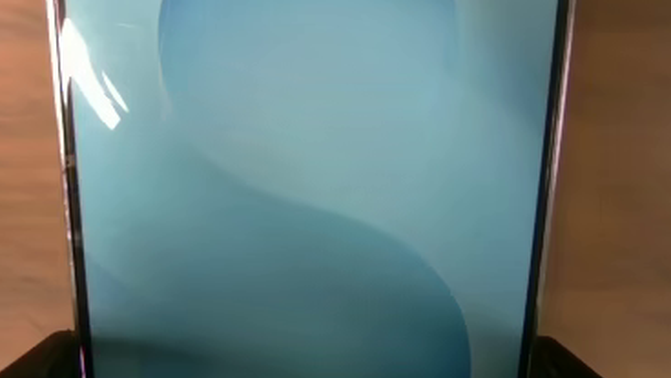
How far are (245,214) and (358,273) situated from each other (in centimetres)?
1.9

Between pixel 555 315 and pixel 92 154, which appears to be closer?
pixel 92 154

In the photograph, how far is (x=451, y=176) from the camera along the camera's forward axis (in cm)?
8.6

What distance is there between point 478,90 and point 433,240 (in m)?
0.023

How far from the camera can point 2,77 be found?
8.8cm

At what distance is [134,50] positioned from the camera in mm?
80

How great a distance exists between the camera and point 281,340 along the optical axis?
0.300 ft

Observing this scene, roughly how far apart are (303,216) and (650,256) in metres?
0.060

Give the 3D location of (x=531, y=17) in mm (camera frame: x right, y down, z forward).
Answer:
(27, -24, 82)

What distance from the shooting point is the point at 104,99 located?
8.1 cm

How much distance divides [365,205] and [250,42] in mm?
28

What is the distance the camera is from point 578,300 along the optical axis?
10.4 cm

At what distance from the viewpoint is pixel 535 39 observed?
83 mm

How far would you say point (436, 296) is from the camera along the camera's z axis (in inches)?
3.59

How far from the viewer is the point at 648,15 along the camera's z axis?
9.0 cm

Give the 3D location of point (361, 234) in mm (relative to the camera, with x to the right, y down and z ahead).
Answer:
(4, 7, 88)

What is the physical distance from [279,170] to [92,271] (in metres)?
0.032

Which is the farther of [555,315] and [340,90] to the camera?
[555,315]

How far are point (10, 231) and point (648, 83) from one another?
10.5 centimetres

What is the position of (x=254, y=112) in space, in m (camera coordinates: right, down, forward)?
(-0.011, -0.011, 0.082)
